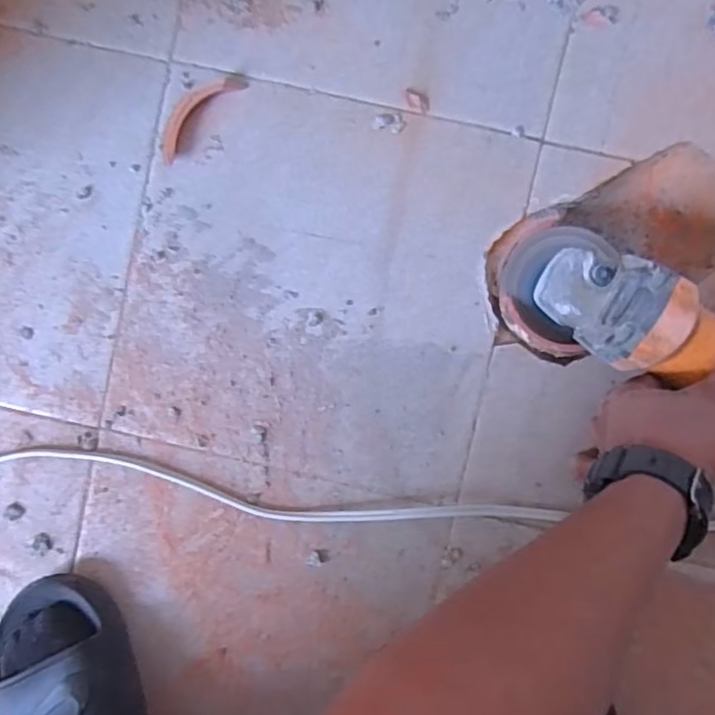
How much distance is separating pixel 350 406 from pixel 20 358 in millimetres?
274

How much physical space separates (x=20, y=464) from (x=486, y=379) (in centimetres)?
39.4

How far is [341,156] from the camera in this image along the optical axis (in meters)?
0.502

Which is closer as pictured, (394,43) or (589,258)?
(589,258)

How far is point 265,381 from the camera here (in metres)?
0.506

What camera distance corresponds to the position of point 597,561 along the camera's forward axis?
0.292 m

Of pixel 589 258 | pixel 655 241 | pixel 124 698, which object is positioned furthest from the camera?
pixel 655 241

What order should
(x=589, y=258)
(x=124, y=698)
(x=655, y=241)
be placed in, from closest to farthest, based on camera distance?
(x=589, y=258) < (x=124, y=698) < (x=655, y=241)

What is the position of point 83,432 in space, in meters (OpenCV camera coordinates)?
(-0.227, 0.063, 0.515)

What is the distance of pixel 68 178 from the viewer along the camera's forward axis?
51.2 cm

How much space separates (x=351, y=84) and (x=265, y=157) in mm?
88

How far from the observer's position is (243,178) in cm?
50.7

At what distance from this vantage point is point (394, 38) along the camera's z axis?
0.498 m

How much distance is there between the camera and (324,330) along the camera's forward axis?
0.505 meters

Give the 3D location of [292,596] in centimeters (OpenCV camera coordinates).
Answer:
(-5.4, 19.8, 51.3)

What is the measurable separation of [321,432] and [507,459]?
0.495 ft

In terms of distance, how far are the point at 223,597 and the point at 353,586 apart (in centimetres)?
10.8

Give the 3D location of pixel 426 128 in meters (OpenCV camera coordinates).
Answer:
(0.054, -0.180, 0.500)

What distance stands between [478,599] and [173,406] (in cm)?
32.8

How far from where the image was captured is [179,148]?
1.654ft

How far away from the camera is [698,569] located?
19.64 inches

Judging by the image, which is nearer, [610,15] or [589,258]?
[589,258]
